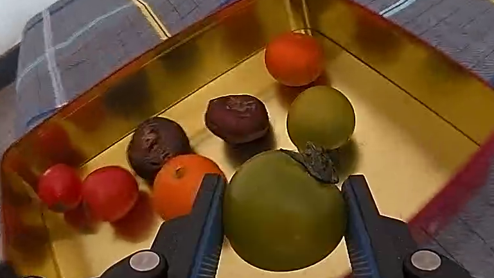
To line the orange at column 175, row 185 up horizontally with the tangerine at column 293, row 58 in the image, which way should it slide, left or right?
right
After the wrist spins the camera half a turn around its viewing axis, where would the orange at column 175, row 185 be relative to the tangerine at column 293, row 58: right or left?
right
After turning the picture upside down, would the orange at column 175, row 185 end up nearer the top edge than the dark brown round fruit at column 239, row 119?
yes
